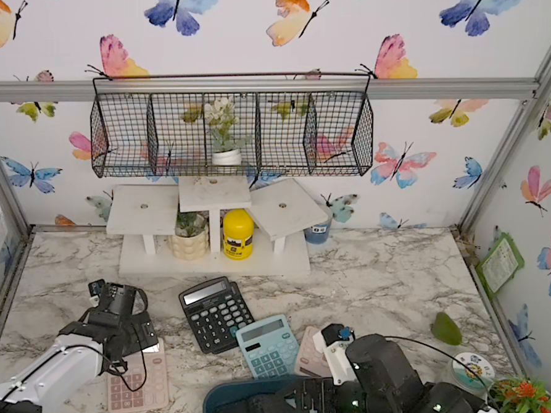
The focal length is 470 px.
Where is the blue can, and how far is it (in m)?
(318, 234), 1.169 m
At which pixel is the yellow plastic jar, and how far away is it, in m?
(238, 226), 1.072 m
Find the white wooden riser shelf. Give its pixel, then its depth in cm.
(145, 218), 104.2 cm
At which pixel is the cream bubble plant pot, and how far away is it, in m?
(190, 240), 1.093 m
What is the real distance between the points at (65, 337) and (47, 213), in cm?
68.7
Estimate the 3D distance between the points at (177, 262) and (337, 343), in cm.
53.6
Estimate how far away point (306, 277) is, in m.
1.136
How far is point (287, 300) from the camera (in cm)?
108.9
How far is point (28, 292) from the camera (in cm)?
110.3
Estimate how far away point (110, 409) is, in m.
0.910
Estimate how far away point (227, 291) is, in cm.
104.0
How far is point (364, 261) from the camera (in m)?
1.169
